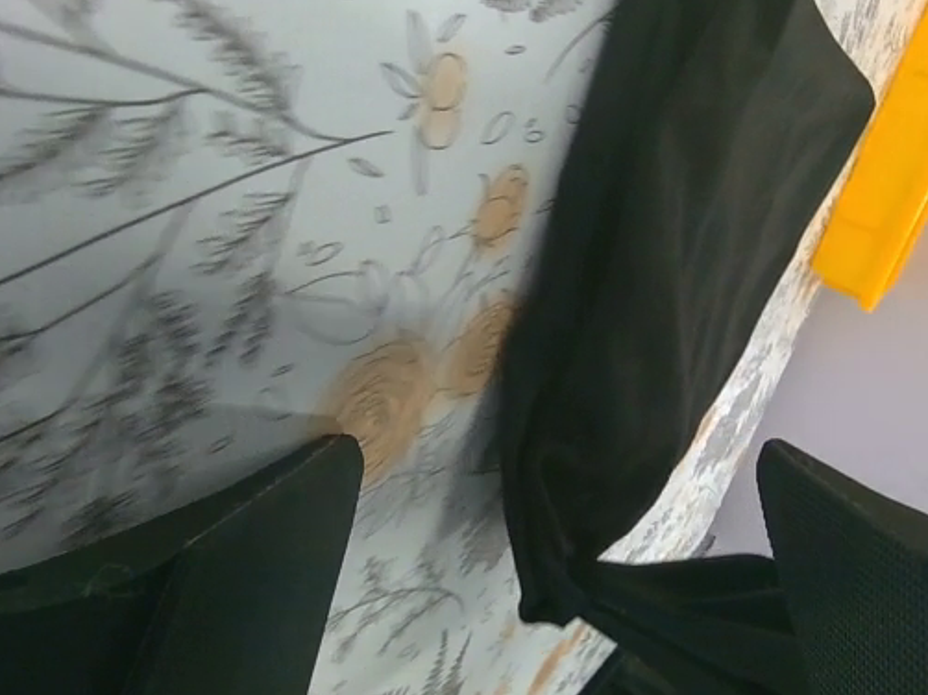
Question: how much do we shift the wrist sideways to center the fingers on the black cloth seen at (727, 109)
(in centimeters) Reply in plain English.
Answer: 4.3 cm to the right to line up with the black cloth seen at (727, 109).

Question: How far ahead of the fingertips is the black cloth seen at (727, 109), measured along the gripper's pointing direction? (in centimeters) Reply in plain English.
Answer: 8.3 cm ahead.

